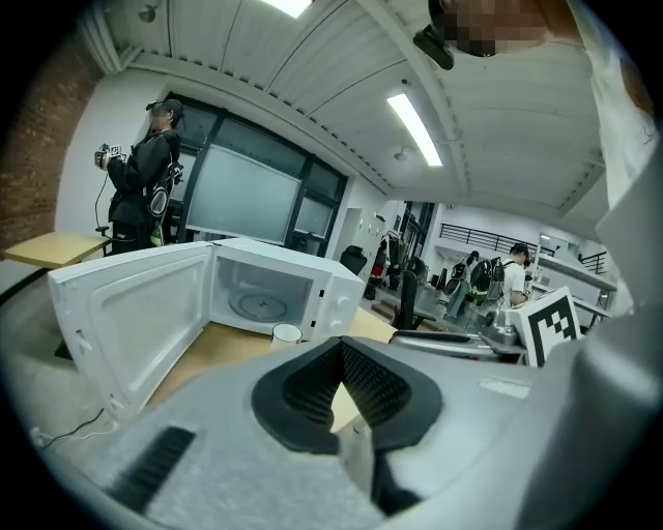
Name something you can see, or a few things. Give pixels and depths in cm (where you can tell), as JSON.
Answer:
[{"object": "person", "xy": [140, 187]}, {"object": "cup", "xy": [287, 334], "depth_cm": 36.6}, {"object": "glass turntable", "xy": [260, 303]}]

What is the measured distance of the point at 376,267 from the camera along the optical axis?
3543mm

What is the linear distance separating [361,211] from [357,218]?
0.469 ft

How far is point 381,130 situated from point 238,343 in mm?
2778

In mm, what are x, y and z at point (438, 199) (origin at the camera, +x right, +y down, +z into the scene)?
(2127, -1331, 2714)

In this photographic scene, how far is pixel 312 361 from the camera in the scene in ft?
0.256

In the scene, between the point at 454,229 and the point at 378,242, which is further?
the point at 454,229

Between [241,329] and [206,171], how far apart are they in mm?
2508

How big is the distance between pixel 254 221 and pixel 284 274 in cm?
211.1

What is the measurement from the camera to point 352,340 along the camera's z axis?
10.1cm

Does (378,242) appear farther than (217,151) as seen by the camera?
Yes

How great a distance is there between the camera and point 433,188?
2803 mm

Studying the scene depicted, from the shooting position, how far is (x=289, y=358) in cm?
7.9

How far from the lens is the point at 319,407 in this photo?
0.251ft

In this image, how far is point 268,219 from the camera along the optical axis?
97.32 inches

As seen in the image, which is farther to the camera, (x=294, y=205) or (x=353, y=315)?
(x=294, y=205)

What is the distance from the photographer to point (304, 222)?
2.850m

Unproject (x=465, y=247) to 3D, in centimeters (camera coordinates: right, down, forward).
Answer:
(473.0, -59.3, 466.2)
